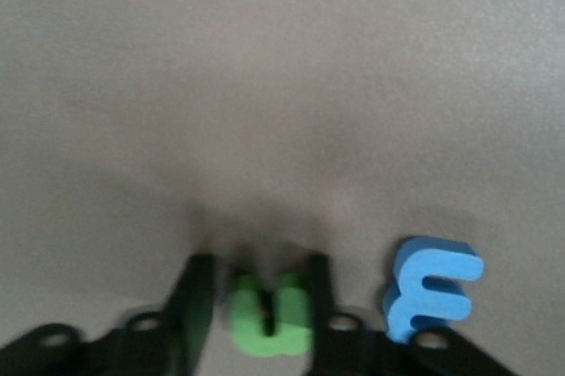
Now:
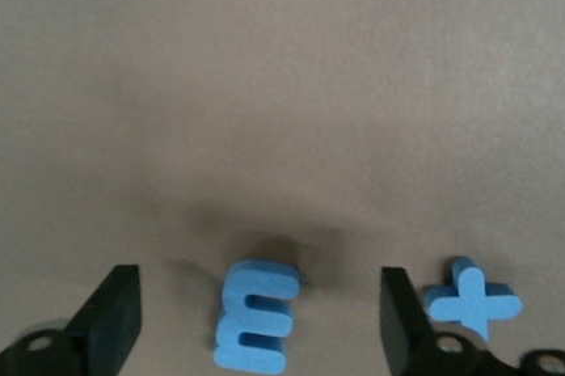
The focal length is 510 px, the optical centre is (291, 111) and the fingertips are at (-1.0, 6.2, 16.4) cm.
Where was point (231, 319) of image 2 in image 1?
[406, 300]
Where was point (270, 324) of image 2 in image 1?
[447, 307]
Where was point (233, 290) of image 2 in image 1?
[412, 270]
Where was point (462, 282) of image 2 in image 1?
out of view
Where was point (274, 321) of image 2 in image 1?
[452, 304]
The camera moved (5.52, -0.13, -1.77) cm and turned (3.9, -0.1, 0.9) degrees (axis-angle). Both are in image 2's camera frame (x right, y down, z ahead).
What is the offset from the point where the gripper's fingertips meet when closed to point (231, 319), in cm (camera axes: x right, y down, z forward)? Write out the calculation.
In image 1: (406, 300)
Lens distortion: small
With the camera's turn undone = (406, 300) rotated by (-3.9, 0.1, -0.9) degrees = (414, 339)
Parallax in x = 414 - 231 = 183 px
Pixels from centre = 414 - 291 = 123 px
Depth = (focal length * move right - pixels from centre * move ahead) / parallax = (510 * 5.52 - 123 * (-1.77)) / 183 = (2815.2 - (-217.71)) / 183 = 3032.91 / 183 = 16.6 cm
Right of the camera = (x - centre x) * depth / focal length = (231 - 291) * 16.6 / 510 = -2.0 cm
Down from the camera = (y - centre y) * depth / focal length = (319 - 111) * 16.6 / 510 = 6.8 cm
From the fingertips = (right, down, depth) - fingertips = (-2.0, 6.8, 16.6) - (-1.0, 6.2, 16.4) = (-1.0, 0.6, 0.2) cm
Between the fingers? yes
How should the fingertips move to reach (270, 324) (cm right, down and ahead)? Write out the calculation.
In image 1: (447, 307)
Lens distortion: small
With the camera's turn undone = (447, 307) rotated by (-3.9, 0.1, -0.9) degrees = (456, 346)
Parallax in x = 456 - 270 = 186 px
Pixels from centre = 456 - 291 = 165 px
Depth = (focal length * move right - pixels from centre * move ahead) / parallax = (510 * 5.52 - 165 * (-1.77)) / 186 = (2815.2 - (-292.05)) / 186 = 3107.25 / 186 = 16.7 cm
Right of the camera = (x - centre x) * depth / focal length = (270 - 291) * 16.7 / 510 = -0.7 cm
Down from the camera = (y - centre y) * depth / focal length = (324 - 111) * 16.7 / 510 = 7.0 cm
From the fingertips = (right, down, depth) - fingertips = (-0.7, 7.0, 16.7) - (-1.0, 6.2, 16.4) = (0.3, 0.8, 0.3) cm
Between the fingers? yes
